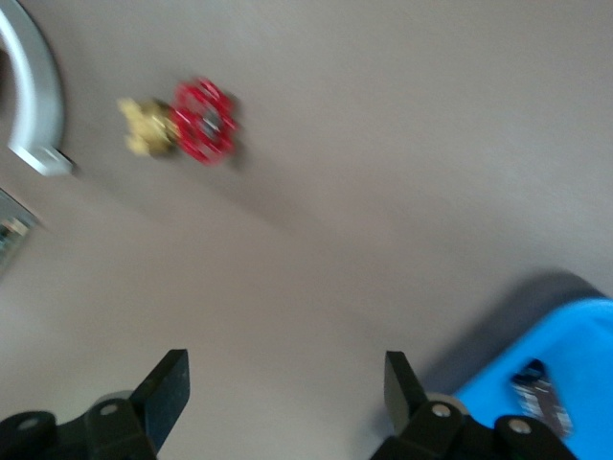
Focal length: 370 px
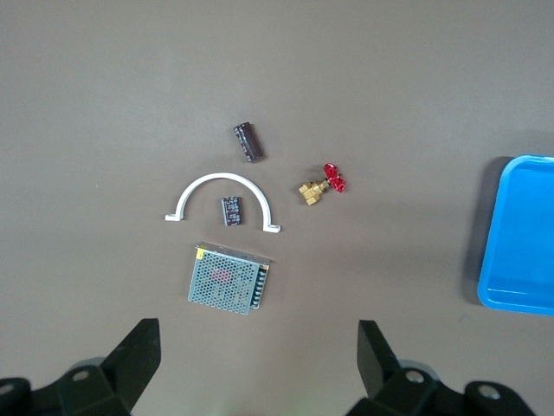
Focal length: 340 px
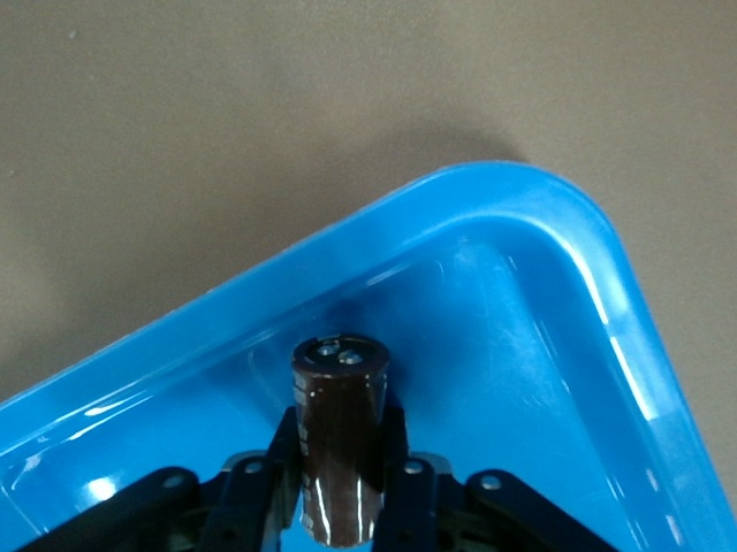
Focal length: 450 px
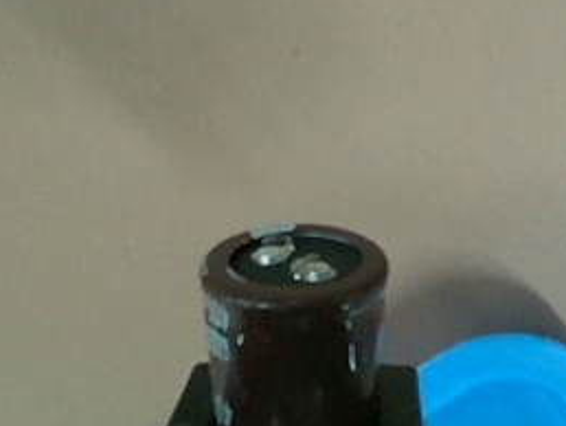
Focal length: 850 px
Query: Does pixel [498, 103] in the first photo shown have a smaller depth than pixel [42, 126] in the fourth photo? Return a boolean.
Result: true
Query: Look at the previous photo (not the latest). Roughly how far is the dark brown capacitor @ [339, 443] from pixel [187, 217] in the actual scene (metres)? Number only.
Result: 0.087
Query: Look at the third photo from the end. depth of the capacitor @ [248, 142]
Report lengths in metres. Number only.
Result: 0.553
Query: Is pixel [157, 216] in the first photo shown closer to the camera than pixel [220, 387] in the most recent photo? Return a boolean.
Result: false
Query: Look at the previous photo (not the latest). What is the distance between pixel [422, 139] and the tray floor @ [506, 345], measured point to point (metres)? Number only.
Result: 0.071
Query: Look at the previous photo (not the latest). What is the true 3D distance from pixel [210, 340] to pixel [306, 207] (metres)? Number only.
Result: 0.051
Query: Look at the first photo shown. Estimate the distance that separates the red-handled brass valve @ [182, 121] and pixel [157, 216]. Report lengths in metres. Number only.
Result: 0.100
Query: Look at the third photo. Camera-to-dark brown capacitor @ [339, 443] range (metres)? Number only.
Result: 0.128
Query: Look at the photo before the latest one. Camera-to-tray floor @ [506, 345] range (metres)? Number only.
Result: 0.146
